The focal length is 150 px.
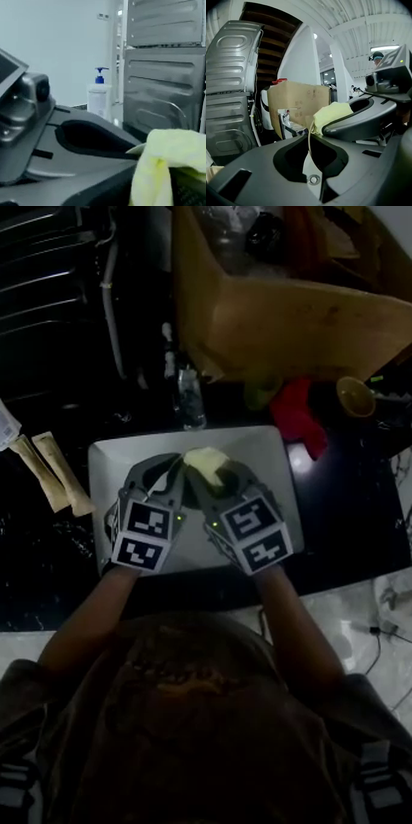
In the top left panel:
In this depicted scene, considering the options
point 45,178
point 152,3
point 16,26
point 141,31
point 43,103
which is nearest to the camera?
point 45,178

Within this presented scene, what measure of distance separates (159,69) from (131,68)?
0.694 ft

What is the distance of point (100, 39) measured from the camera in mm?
2322

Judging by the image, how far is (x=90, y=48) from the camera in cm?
228.1

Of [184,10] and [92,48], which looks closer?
[184,10]

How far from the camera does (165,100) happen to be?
65.6 cm

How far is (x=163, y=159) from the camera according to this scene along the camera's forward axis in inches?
2.77

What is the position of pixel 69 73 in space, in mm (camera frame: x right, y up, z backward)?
(-492, 417, -2225)

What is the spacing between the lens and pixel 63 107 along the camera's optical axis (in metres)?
0.163

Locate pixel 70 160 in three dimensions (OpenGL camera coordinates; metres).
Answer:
(-0.023, -0.039, -0.103)

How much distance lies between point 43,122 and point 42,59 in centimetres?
209.4

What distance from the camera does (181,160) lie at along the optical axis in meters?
0.068

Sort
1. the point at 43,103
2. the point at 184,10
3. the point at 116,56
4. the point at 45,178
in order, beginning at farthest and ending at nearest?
the point at 116,56 → the point at 184,10 → the point at 43,103 → the point at 45,178

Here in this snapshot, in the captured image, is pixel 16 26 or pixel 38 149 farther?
pixel 16 26

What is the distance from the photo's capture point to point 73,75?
2.258m

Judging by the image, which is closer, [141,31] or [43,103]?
[43,103]

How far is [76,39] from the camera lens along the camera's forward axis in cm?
213.6

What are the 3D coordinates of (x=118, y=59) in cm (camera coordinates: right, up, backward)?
(24.7, 76.8, -254.4)

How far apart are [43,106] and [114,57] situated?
2527mm

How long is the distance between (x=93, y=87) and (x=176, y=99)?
36.7cm

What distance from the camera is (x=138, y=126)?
0.872 m

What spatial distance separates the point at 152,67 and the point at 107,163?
2.167ft

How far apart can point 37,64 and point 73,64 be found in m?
0.512
